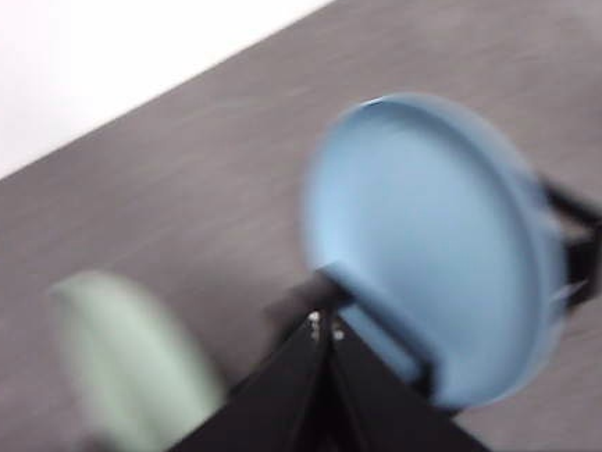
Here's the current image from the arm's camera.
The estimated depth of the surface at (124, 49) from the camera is 0.719 m.
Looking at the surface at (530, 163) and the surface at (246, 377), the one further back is the surface at (530, 163).
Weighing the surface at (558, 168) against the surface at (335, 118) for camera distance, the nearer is the surface at (558, 168).
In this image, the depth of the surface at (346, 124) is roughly 0.433 m.
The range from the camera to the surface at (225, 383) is 0.485 m.
